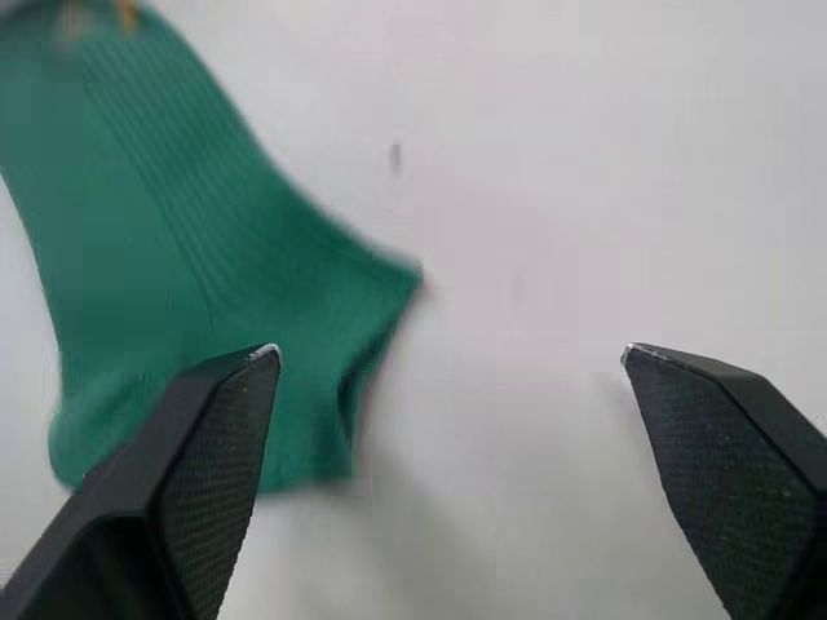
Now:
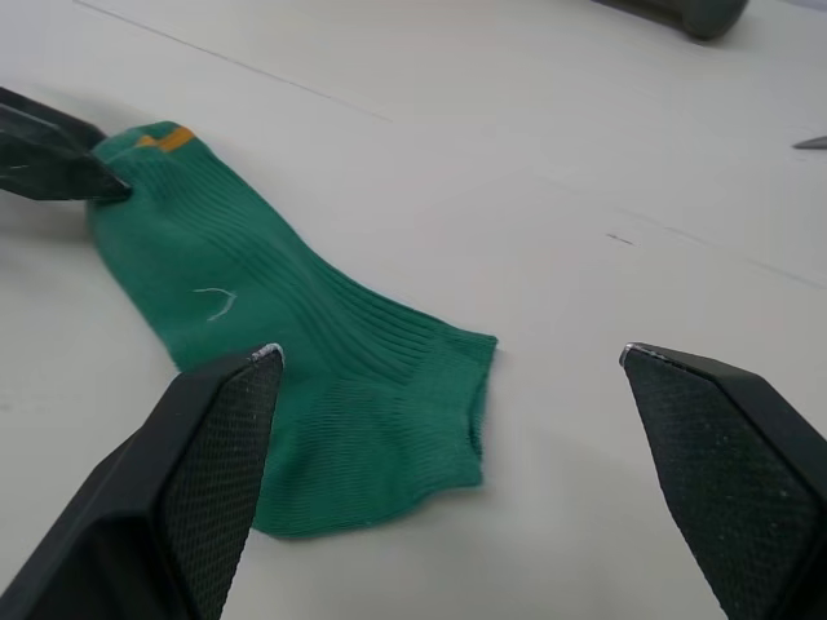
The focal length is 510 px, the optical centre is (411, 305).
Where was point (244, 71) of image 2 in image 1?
out of view
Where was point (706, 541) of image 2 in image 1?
on the gripper
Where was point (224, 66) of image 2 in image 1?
out of view
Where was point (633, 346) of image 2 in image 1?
on the gripper
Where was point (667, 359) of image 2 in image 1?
on the gripper
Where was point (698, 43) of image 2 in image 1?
out of view
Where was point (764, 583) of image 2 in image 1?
on the gripper
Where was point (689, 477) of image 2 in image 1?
on the gripper
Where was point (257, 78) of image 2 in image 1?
out of view
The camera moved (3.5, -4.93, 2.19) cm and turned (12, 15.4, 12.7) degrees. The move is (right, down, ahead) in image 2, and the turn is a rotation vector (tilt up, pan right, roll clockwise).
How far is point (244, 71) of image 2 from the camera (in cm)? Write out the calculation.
In image 1: out of view, so can't triangulate
Depth by eye ≈ 33.2 cm
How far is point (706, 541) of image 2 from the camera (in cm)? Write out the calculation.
In image 1: it moves with the camera, so can't triangulate
Depth by eye ≈ 7.5 cm
